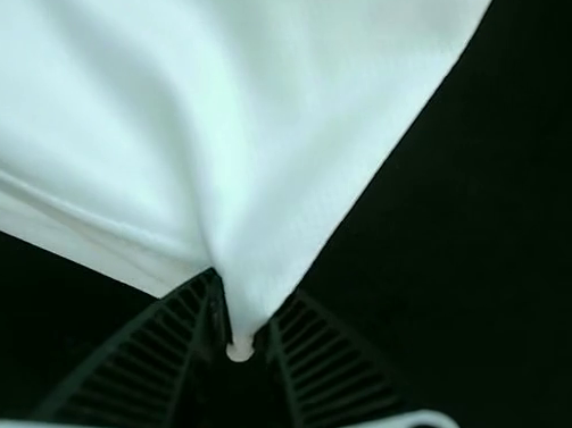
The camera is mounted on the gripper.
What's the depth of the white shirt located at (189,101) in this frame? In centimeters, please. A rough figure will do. Estimated at 12 cm.
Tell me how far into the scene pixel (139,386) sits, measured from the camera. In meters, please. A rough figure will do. Roughly 0.09 m.
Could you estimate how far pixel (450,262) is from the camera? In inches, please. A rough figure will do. Roughly 6 in.
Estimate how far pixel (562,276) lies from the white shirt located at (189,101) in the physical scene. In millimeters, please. It's about 118 mm.
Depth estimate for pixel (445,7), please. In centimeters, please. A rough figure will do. That's 11 cm.
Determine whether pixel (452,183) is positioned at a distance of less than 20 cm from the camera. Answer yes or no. Yes.
